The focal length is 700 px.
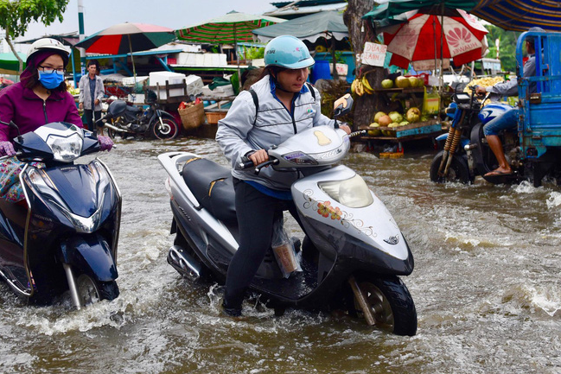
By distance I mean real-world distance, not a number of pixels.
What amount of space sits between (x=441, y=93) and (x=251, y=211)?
9184mm

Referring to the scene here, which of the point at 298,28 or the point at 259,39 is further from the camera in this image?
the point at 259,39

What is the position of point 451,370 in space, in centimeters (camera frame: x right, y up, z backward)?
(80, -86, -334)

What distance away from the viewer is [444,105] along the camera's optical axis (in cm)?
1270

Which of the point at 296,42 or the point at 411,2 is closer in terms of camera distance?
the point at 296,42

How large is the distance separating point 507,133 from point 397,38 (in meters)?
7.41

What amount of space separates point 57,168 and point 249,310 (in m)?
1.40

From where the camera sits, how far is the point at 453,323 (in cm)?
397

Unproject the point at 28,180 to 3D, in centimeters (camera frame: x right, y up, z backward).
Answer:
(-141, 4, -395)

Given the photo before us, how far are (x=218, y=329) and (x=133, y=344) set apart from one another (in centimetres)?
48

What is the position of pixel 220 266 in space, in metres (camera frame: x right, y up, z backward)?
(-0.36, -0.48, -4.32)

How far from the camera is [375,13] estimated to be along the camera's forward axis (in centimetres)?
1258

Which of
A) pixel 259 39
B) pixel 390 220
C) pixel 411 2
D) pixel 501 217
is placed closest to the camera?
pixel 390 220

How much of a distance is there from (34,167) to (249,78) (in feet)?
40.6

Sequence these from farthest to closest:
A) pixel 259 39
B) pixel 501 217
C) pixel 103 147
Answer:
pixel 259 39, pixel 501 217, pixel 103 147

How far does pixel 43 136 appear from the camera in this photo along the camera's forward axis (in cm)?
395

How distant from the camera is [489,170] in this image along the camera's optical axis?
26.9ft

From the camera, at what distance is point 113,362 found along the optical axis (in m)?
3.59

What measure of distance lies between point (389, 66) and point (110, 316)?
41.6ft

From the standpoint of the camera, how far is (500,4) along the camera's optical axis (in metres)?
11.5

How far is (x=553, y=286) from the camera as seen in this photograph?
14.9 ft

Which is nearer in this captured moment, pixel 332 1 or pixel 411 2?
pixel 411 2

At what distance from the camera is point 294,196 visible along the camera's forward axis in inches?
145
